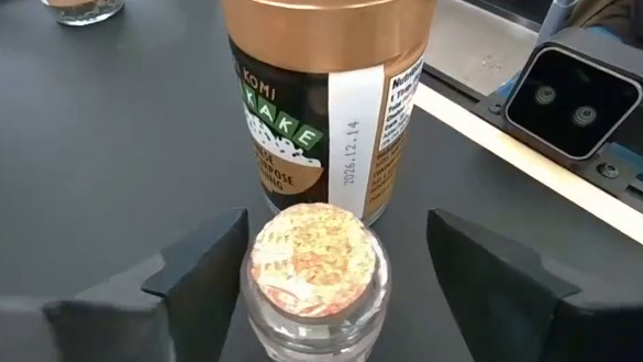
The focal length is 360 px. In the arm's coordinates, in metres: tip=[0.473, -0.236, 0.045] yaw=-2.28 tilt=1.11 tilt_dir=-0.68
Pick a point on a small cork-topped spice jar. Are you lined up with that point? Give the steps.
Small cork-topped spice jar: at (317, 273)
Spot straight below the gripper: (338, 289)
Offset right in the image ≈ -0.007 m
Offset up in the image ≈ -0.023 m (measured parallel to the ground, though from here the point appears above the landing spot)
Image right, in the arm's axes = (cos(yaw), sin(yaw)) = (cos(-2.28), sin(-2.28)) = (-0.651, -0.759)
Image up, in the arm's axes = (-sin(yaw), cos(yaw)) = (0.759, -0.651)
Move = offset right * image right + offset up * image up = -0.007 * (-0.651, -0.759) + (-0.023) * (0.759, -0.651) = (-0.013, 0.020) m
Goal = tip + move = (0.473, -0.236) + (-0.013, 0.020) = (0.460, -0.216) m
Distance to move = sqrt((-0.013)^2 + 0.020^2) = 0.024 m
Lined up (within 0.02 m)? 0.024 >= 0.02, so no
